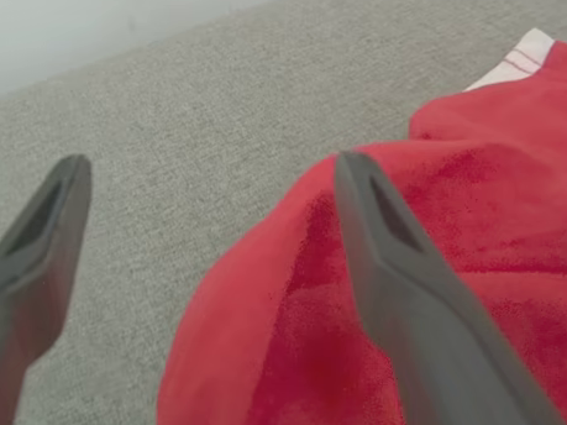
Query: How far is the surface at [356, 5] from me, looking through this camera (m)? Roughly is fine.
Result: 0.32
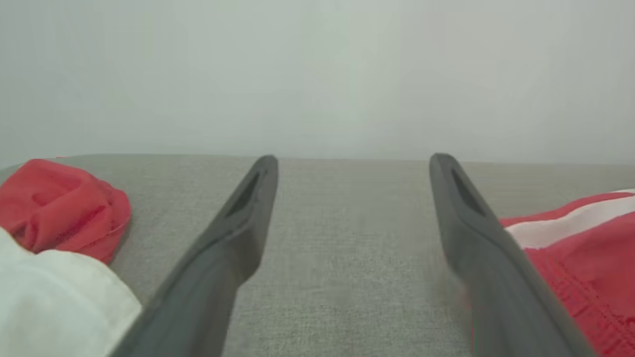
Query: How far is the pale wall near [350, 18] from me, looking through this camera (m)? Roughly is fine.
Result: 0.47
